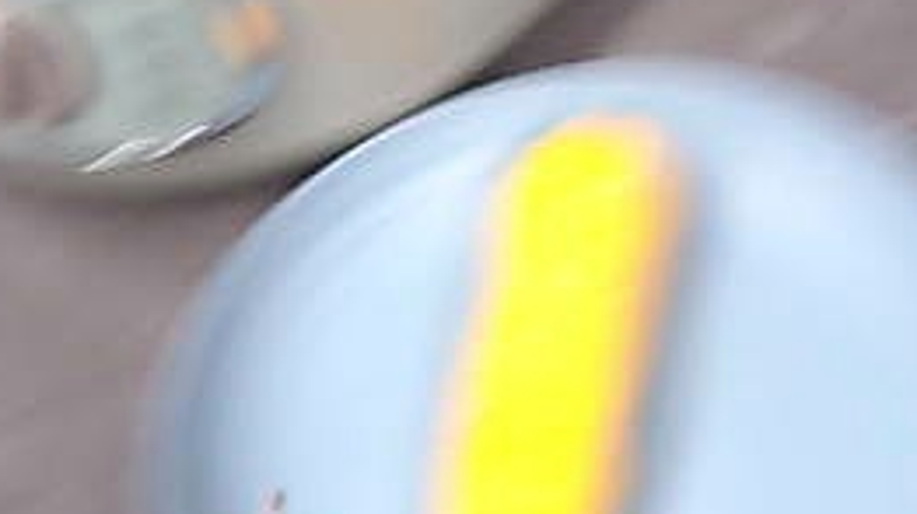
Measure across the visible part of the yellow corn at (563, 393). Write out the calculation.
Real size: about 4.1 cm
Opposite edges: (458, 374), (637, 407)
Size in the image = sqrt((637 - 458)^2 + (407 - 374)^2) = 182 px
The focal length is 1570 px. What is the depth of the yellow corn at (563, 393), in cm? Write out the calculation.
Depth = focal length * real size / size in the image = 1570 * 4.1 / 182 = 35.4 cm
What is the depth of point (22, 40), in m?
0.373
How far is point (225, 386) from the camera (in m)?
0.402
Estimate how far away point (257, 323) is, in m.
0.408
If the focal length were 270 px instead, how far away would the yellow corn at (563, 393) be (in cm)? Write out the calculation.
Depth = focal length * real size / size in the image = 270 * 4.1 / 182 = 6.1 cm
